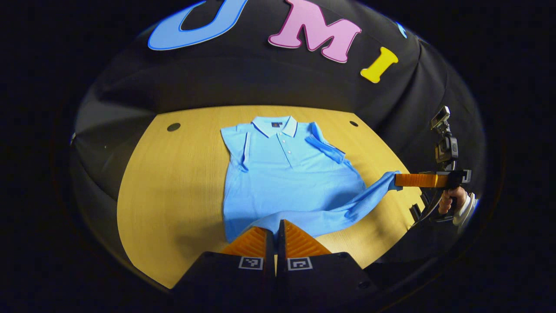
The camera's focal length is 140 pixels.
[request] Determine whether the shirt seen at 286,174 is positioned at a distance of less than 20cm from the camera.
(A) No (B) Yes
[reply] (A)
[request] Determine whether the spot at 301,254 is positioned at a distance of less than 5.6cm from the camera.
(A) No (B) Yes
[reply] (A)
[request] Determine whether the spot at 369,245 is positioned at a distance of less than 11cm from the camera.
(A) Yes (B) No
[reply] (B)
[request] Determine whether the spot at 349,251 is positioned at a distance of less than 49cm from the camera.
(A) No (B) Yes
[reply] (B)
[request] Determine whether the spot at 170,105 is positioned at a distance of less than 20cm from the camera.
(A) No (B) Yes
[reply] (A)
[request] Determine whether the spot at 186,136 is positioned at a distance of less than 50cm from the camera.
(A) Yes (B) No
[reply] (A)
